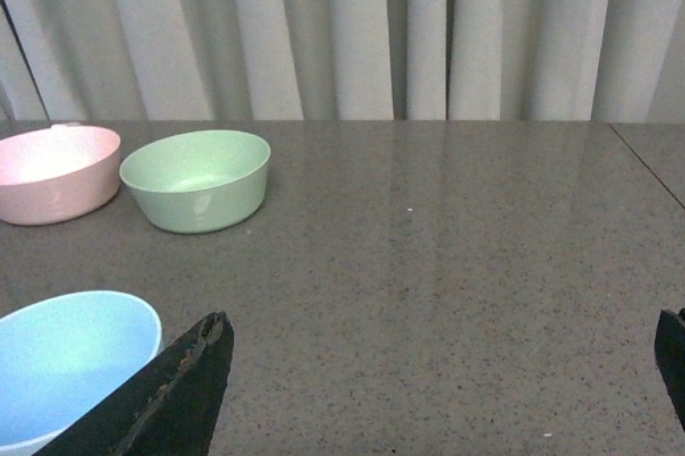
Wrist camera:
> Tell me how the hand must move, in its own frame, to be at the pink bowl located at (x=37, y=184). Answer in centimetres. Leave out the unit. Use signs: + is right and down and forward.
(-27.7, 11.8, 27.8)
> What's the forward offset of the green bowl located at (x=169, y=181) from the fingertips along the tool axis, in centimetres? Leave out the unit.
34.1
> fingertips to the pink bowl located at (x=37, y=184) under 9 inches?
no
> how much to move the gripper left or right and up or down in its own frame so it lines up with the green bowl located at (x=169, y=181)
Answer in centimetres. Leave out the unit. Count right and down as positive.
(-20.4, 14.8)
